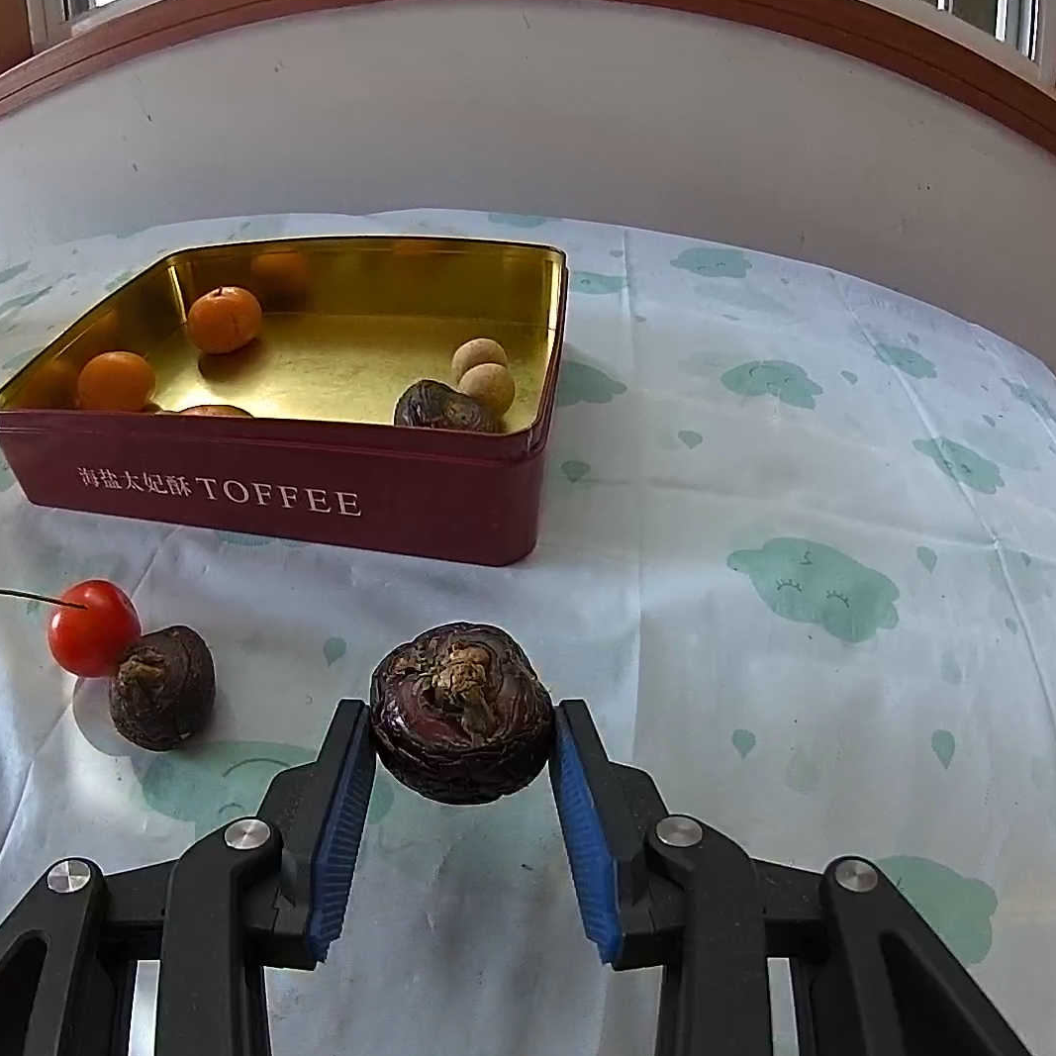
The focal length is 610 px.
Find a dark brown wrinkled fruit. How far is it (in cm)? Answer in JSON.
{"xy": [461, 710], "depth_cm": 10.8}
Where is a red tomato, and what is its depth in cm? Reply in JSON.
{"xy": [87, 642], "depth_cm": 15.6}
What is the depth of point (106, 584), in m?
0.17
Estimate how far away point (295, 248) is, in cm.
30.2
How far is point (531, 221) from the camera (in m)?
0.44
